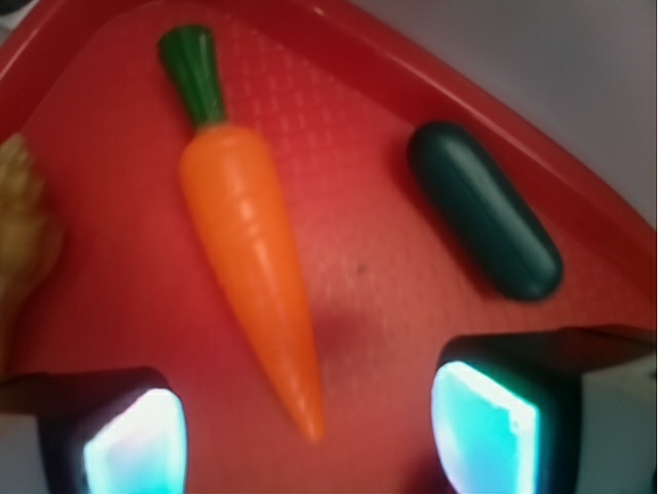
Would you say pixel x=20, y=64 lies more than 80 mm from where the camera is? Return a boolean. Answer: true
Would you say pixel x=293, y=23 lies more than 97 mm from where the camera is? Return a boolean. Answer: true
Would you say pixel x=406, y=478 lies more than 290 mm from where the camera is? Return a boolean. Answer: false
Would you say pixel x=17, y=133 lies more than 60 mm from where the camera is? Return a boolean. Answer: true
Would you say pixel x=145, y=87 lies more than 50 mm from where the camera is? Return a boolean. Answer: true
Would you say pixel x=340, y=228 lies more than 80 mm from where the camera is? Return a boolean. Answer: true
